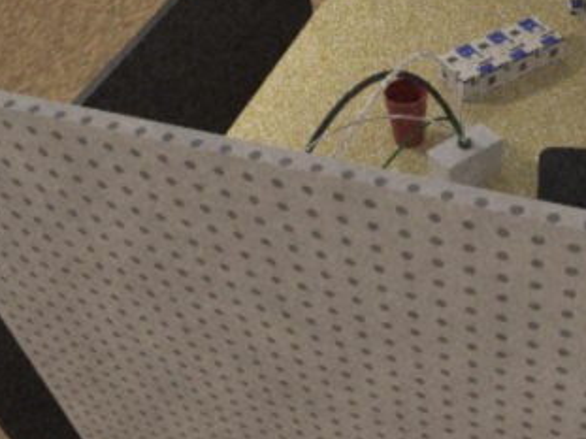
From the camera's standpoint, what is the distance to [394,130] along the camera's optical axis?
4.831 ft

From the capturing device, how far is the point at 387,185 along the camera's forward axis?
68.5cm

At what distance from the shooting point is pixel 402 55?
1670 mm

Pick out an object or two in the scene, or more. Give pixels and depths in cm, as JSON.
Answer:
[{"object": "cup", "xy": [404, 97], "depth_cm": 147.9}]

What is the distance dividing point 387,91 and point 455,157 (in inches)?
6.98

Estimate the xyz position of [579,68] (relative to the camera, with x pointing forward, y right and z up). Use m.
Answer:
(1.564, 0.528, 0.279)

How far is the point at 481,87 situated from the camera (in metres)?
1.543

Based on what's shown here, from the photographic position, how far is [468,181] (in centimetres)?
139.2

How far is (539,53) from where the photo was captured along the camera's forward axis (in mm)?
1555

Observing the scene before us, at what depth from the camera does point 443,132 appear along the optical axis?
4.934ft

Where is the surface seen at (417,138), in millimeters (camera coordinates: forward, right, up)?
(1474, 210, 138)

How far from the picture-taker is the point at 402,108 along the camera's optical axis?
1.413m
